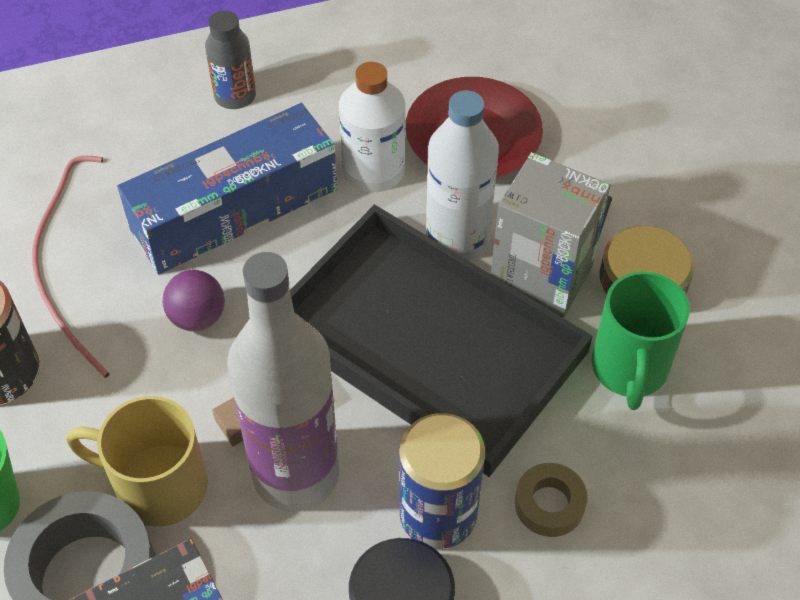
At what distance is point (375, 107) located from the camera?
3.846 ft

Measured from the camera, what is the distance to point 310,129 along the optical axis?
1.211 metres

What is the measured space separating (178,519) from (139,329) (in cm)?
20.1

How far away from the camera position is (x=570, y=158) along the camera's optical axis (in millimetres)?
1283

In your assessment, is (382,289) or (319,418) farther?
(382,289)

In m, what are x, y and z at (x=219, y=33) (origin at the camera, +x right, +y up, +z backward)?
(-0.179, 0.264, -1.241)

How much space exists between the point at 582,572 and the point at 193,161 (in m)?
0.521

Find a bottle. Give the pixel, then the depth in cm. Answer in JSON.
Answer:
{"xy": [462, 178], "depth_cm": 110.6}

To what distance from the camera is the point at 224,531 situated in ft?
3.457

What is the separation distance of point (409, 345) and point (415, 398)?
0.056 metres

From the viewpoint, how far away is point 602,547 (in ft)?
3.433

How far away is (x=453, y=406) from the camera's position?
3.667 ft

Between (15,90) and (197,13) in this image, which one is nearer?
(15,90)

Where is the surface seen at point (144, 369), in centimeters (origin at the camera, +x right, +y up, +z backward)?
(-23.3, -6.3, -114.2)

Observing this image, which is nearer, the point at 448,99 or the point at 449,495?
the point at 449,495

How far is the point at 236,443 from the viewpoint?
1097 millimetres

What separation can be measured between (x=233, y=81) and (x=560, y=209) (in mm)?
398

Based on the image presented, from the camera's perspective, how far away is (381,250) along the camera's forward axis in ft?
3.983
